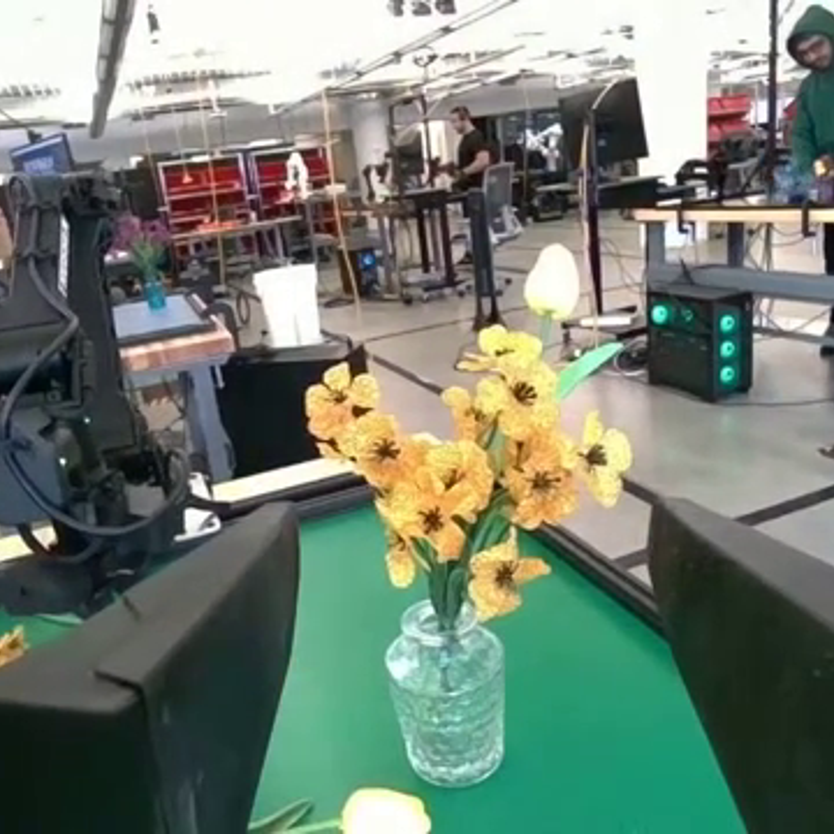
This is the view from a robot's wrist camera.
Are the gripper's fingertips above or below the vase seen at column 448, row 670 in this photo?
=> above
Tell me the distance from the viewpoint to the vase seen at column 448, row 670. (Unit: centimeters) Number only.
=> 44.2
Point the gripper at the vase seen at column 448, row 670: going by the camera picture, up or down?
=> down
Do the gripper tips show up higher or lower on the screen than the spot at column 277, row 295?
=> lower
